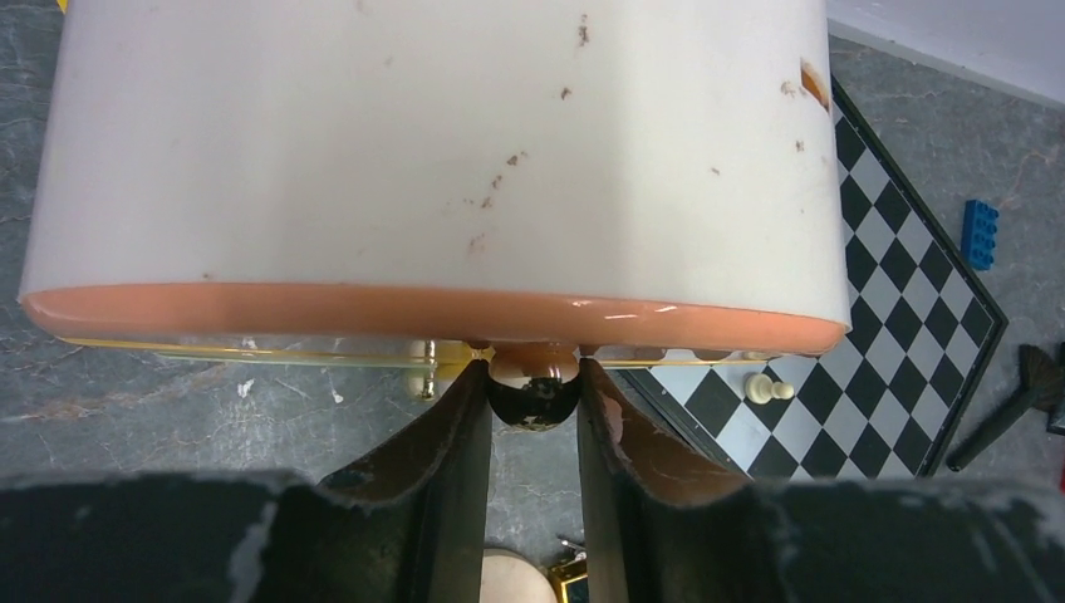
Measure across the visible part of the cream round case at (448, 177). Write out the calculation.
Physical size ≈ 16.6 cm
Edge pixels: (40, 177), (837, 177)
Apparent size = 837 − 40 = 797 px
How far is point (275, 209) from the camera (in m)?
0.083
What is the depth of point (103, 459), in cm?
26.4
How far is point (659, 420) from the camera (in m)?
0.365
